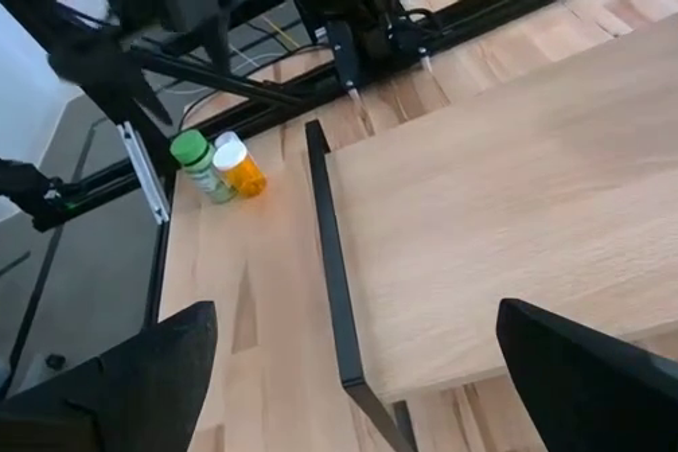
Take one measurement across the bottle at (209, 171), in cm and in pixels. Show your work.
Actual size ~ 10.7 cm
Edge pixels: (177, 135), (232, 198)
Size in pixels = sqrt((232 - 177)**2 + (198 - 135)**2) = 84 px
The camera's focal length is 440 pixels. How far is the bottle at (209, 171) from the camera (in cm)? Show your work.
Distance = focal length * actual size / size in pixels = 440 * 10.7 / 84 = 56.0 cm
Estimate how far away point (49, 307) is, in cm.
205.3
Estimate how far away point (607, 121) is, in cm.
25.9
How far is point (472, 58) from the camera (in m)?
0.572
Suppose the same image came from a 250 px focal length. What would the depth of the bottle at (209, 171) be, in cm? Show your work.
Distance = focal length * actual size / size in pixels = 250 * 10.7 / 84 = 31.8 cm
